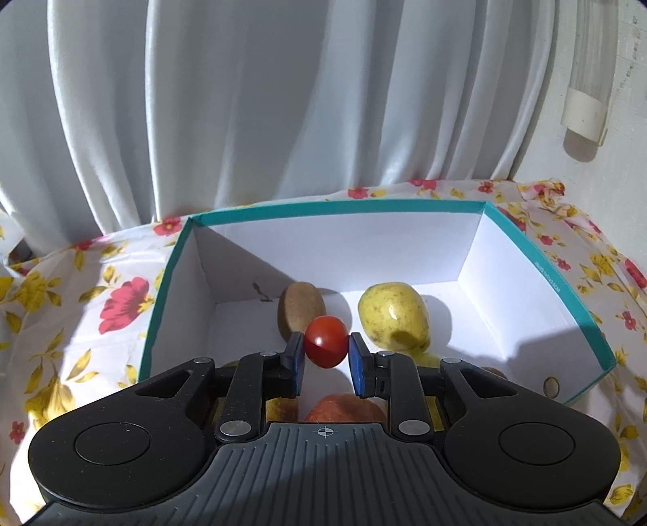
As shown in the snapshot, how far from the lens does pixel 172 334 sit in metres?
0.18

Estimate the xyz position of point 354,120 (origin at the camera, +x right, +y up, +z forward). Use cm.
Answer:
(4.6, 21.6, 40.8)

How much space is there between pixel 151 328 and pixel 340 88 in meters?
0.38

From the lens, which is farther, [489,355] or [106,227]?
[106,227]

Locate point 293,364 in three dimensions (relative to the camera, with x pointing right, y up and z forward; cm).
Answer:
(-1.0, -3.4, 10.1)

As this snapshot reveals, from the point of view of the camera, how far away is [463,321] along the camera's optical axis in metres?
0.29

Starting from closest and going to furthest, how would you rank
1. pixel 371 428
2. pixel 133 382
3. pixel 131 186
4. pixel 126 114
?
pixel 371 428 < pixel 133 382 < pixel 126 114 < pixel 131 186

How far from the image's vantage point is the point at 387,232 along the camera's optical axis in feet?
0.91

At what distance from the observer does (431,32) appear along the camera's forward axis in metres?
0.32

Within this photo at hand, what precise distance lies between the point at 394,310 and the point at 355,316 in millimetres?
71

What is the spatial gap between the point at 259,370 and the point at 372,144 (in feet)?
1.45

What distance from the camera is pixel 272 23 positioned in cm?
27.7

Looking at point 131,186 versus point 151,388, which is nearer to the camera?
point 151,388

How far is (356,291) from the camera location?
32.0 centimetres

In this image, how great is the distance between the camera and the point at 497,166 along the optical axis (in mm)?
570

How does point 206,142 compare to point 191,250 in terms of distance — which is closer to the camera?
point 191,250

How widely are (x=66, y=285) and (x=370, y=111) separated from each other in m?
0.51

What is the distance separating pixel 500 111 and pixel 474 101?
0.340 feet

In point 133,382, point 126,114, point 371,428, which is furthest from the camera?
point 126,114

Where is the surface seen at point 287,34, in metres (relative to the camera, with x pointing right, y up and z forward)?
(-0.045, 0.291, 0.296)

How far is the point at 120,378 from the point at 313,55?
436 millimetres

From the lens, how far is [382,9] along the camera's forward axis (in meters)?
0.30

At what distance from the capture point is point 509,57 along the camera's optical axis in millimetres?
387
